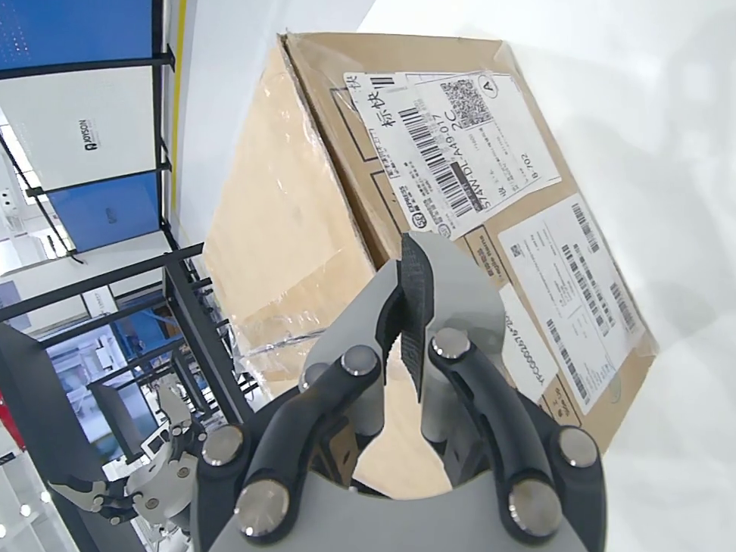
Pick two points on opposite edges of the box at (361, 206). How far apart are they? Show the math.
Real span ≈ 25.1 cm
Opposite edges: (228, 180), (609, 256)
Apparent span = √((609 − 228)² + (256 − 180)²) = 389 px
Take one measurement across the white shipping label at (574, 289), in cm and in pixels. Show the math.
Real span ≈ 10.0 cm
Opposite edges: (537, 213), (615, 372)
Apparent span = √((615 − 537)² + (372 − 213)²) = 177 px
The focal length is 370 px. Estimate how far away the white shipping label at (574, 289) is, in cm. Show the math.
Depth = focal length × real span ÷ apparent span = 370 × 10.0 ÷ 177 = 20.9 cm
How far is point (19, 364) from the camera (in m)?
0.75
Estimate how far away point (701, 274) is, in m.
0.21
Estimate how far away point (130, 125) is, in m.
2.71
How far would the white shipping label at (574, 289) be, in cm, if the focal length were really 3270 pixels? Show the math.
Depth = focal length × real span ÷ apparent span = 3270 × 10.0 ÷ 177 = 184.7 cm
